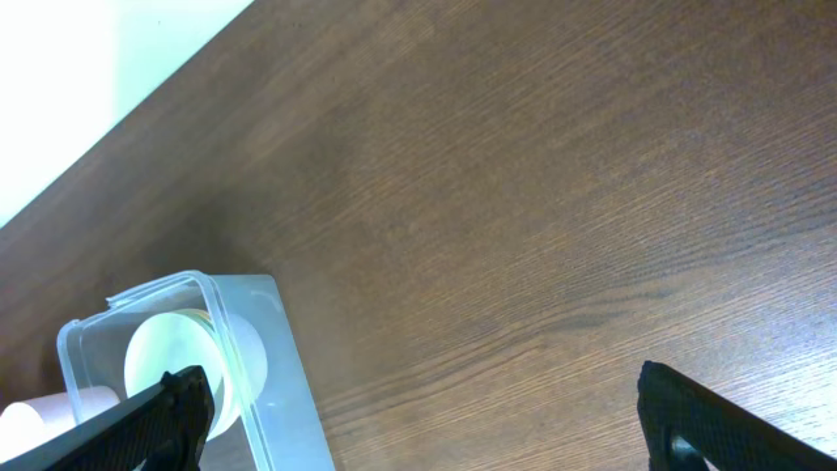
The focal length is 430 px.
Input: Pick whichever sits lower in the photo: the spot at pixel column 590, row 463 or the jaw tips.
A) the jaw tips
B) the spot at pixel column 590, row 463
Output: B
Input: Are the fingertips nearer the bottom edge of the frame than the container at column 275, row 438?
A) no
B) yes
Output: A
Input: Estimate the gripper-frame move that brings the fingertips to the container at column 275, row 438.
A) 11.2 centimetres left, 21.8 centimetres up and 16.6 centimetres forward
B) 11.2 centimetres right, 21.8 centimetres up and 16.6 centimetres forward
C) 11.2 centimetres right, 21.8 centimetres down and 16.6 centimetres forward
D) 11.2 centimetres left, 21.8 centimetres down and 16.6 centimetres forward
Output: D
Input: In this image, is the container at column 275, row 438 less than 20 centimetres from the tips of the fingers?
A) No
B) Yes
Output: A
